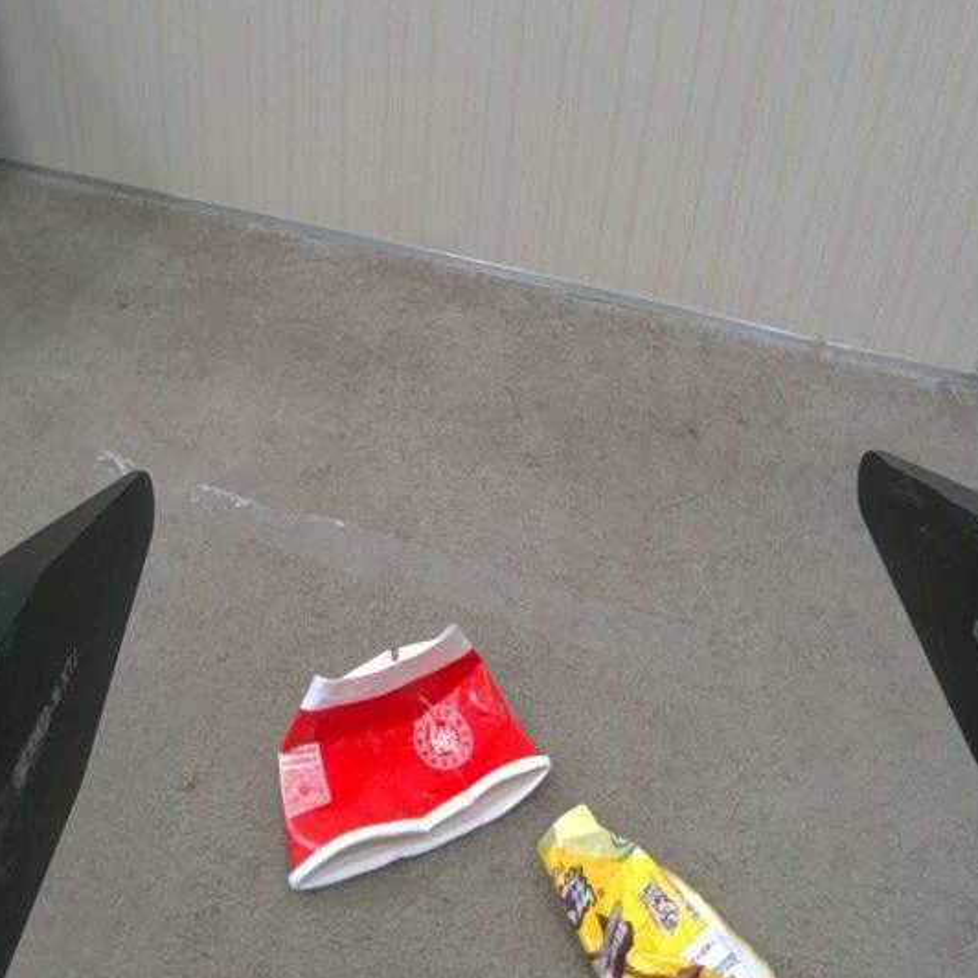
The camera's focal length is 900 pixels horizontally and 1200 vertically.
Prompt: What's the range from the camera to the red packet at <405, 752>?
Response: 22 in

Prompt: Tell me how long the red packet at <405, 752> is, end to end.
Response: 6 in

